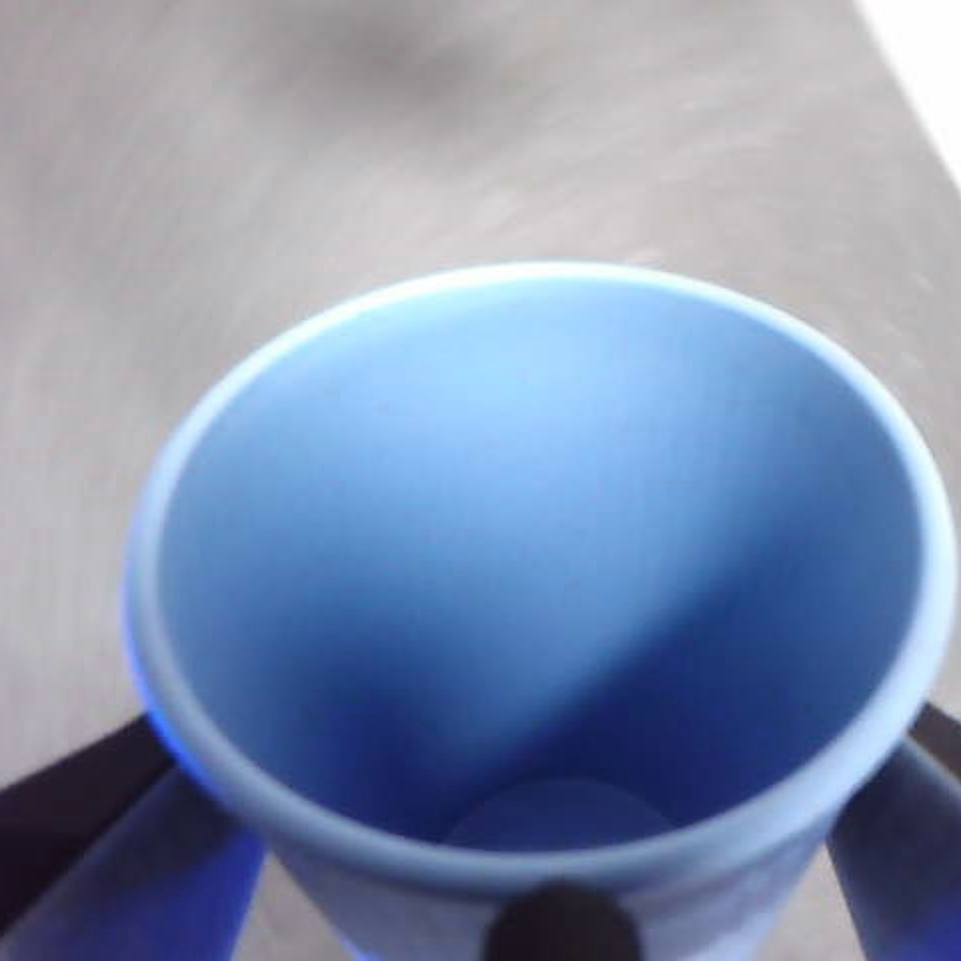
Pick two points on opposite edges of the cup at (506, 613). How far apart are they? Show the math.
Real size: about 6.8 cm
Endpoints: (129, 613), (951, 613)
Size in pixels = 951 - 129 = 822 px
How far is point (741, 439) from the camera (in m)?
0.110
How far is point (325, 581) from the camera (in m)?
0.114
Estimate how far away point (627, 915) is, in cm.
6.0
